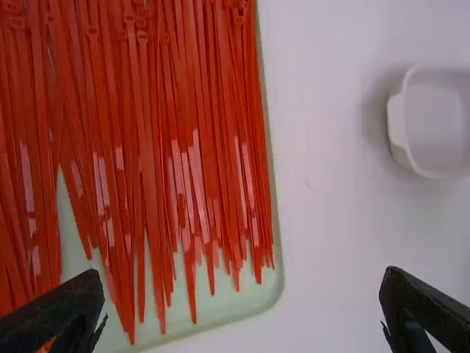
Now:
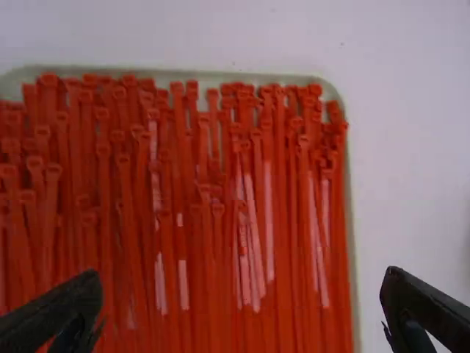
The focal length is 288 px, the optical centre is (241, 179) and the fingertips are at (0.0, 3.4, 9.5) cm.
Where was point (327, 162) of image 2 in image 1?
[238, 11]
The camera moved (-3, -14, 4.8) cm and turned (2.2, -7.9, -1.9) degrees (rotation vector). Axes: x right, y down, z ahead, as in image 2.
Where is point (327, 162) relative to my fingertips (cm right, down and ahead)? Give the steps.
Same point in image 1: (238, 11)
Lens distortion: small
Without the rotation = (238, 11) rotated by (-2.2, 7.9, 1.9) degrees = (283, 25)
Disparity in y = 25 - 162 = -137 px
Pixels from centre = 25 - 179 = -154 px
Depth = (focal length * move down - pixels from centre * move ahead) / disparity = (288 * (-14) - (-154) * 4.8) / (-137) = (-4032 - (-739.2)) / (-137) = -3292.8 / (-137) = 24.0 cm
Right of the camera = (x - centre x) * depth / focal length = (327 - 241) * 24.0 / 288 = 7.2 cm
Down from the camera = (y - centre y) * depth / focal length = (162 - 179) * 24.0 / 288 = -1.4 cm
Offset = (right, down, depth) - fingertips = (7.2, -1.4, 24.0) - (0.0, 3.4, 9.5) = (7.2, -4.8, 14.5) cm
Between the fingers? no
